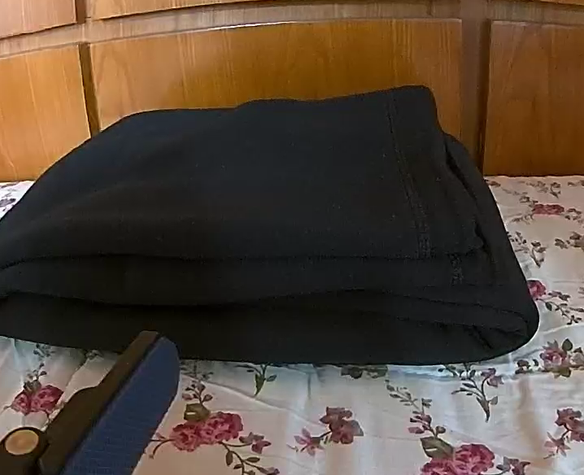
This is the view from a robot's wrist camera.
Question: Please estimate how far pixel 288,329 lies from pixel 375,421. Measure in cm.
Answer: Approximately 5.4 centimeters.

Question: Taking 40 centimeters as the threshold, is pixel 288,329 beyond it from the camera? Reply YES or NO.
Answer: NO.

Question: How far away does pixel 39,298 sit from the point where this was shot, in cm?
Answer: Approximately 22.8 centimeters.

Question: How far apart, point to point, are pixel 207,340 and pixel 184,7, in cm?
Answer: Approximately 33.8 centimeters.

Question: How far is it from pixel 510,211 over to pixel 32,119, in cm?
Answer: Approximately 50.1 centimeters.

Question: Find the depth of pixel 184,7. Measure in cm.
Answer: Approximately 42.8 centimeters.

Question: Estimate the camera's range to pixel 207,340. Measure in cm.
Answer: Approximately 21.9 centimeters.

